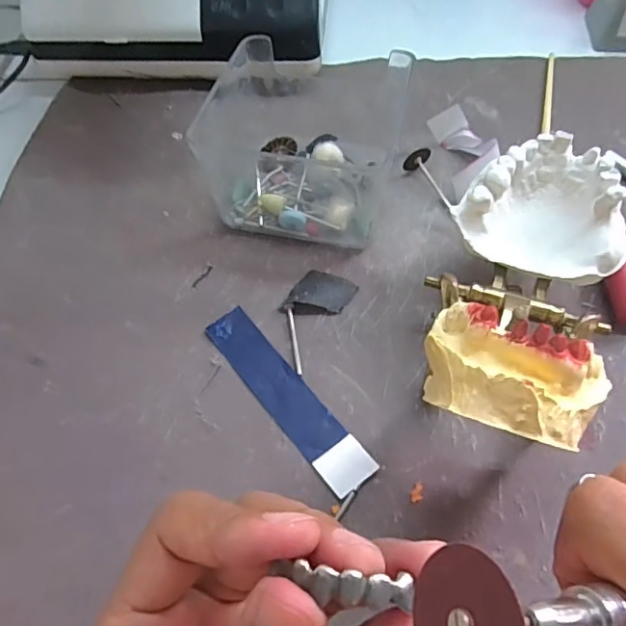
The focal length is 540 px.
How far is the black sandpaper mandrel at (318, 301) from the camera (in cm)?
26.2
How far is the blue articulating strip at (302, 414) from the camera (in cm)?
24.0
